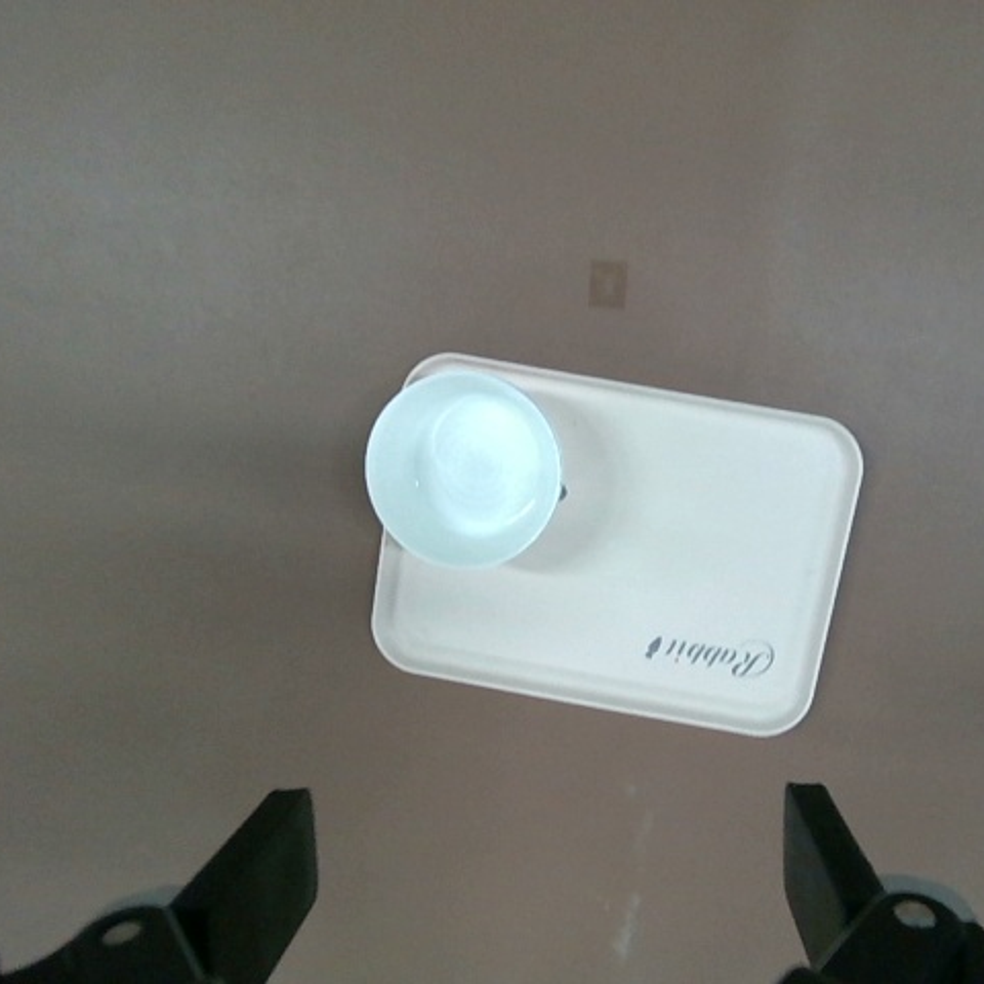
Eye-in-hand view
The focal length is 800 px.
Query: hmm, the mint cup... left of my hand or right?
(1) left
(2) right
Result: 1
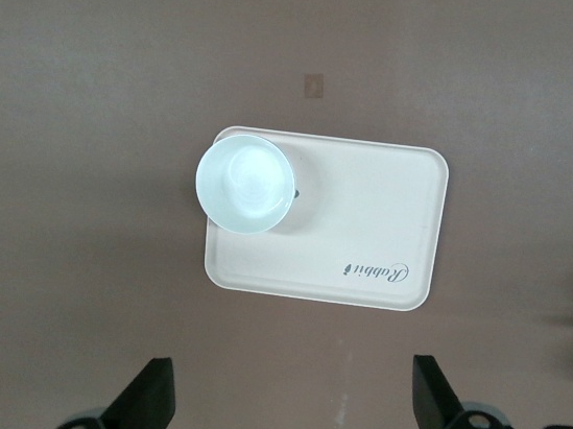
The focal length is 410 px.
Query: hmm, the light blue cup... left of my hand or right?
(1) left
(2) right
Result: 1
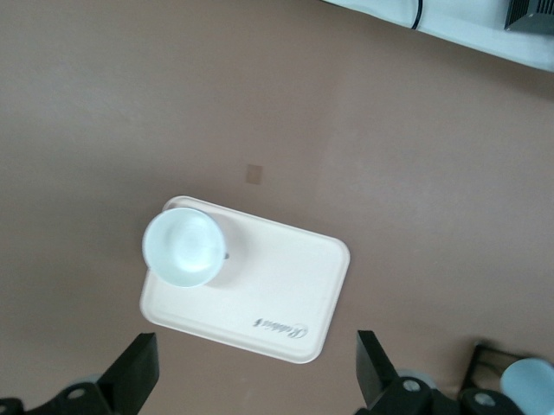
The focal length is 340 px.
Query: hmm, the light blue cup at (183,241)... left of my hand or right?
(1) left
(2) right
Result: 1
